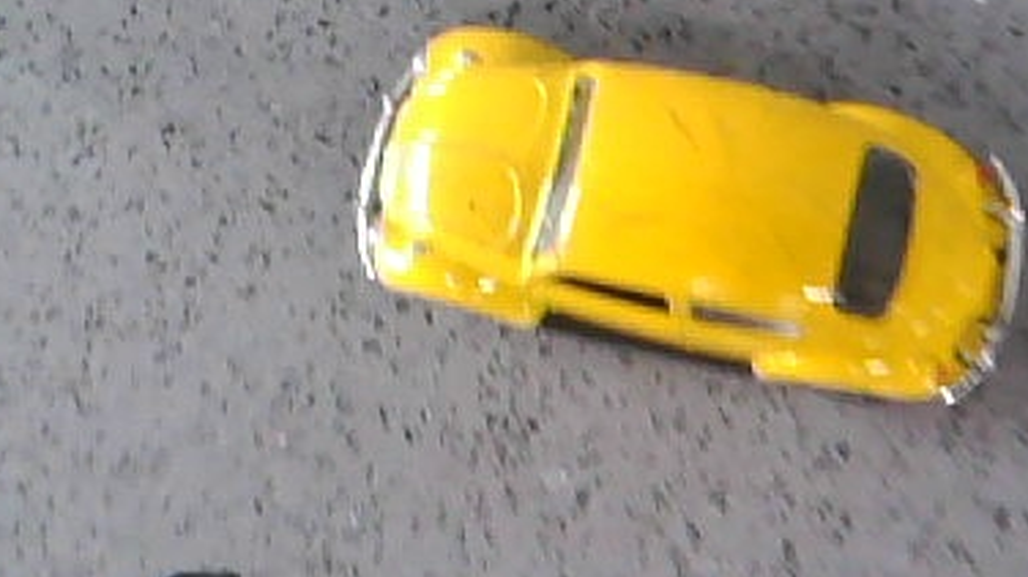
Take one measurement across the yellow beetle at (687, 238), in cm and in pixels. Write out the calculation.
Physical size ~ 4.4 cm
Endpoints: (666, 344), (721, 79)
Size in pixels = sqrt((721 - 666)**2 + (344 - 79)**2) = 271 px
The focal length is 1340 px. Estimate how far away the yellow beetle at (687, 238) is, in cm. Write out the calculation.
Depth = focal length * physical size / size in pixels = 1340 * 4.4 / 271 = 21.8 cm
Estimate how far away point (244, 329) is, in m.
0.250
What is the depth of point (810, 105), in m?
0.215
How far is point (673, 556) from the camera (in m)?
0.235
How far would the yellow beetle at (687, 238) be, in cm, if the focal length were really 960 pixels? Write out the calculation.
Depth = focal length * physical size / size in pixels = 960 * 4.4 / 271 = 15.6 cm
